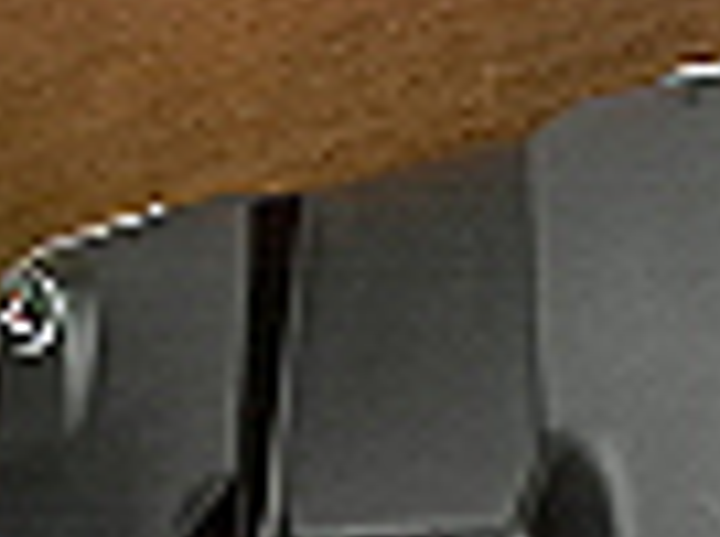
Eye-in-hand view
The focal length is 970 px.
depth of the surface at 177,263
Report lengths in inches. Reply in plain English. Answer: In this image, the depth of the surface at 177,263 is roughly 25.7 in.
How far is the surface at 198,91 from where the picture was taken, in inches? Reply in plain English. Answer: In this image, the depth of the surface at 198,91 is roughly 35.0 in.
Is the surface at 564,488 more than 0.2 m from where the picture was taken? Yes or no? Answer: Yes
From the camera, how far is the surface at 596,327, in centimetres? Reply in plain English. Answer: The surface at 596,327 appears at a camera distance of 46.9 cm.
